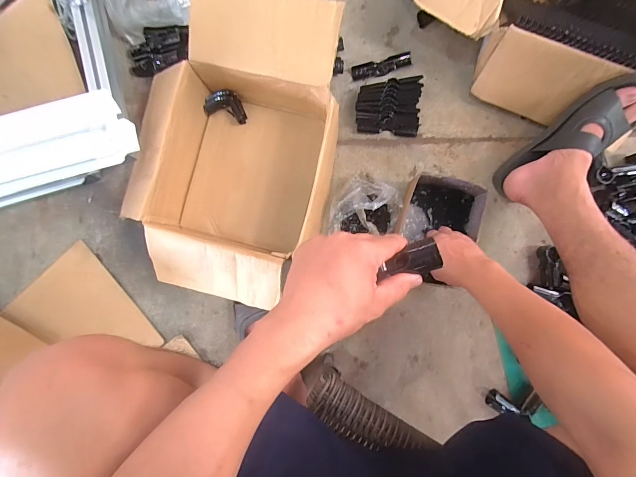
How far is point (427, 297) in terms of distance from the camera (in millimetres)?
677

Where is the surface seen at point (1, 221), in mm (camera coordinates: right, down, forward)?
(-722, -38, 732)

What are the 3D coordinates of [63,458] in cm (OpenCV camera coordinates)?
(-18.8, 16.3, 23.8)

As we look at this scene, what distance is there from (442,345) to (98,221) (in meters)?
0.796

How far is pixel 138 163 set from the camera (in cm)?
61.2

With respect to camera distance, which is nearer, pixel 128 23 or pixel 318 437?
pixel 318 437

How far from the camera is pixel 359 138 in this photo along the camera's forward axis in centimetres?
70.6

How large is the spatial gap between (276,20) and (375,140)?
0.297 m

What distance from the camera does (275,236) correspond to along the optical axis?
27.32 inches

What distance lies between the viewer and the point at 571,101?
0.615 metres

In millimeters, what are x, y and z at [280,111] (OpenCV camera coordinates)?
(-84, -284, 715)

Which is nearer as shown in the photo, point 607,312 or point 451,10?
point 607,312

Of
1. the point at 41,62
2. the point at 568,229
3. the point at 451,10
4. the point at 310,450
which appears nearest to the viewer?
the point at 310,450

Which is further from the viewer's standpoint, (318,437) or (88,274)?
(88,274)

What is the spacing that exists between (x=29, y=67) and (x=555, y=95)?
3.549 feet

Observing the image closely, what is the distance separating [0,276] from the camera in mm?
733

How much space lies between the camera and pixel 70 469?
0.242 metres

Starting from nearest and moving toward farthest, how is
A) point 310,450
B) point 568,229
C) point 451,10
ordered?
point 310,450 → point 568,229 → point 451,10

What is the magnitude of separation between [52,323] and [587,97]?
1156 mm

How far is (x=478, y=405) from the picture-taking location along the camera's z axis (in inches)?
25.49

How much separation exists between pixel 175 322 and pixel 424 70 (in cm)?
77.9

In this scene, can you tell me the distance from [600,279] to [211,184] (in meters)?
0.700

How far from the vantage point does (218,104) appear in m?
0.707
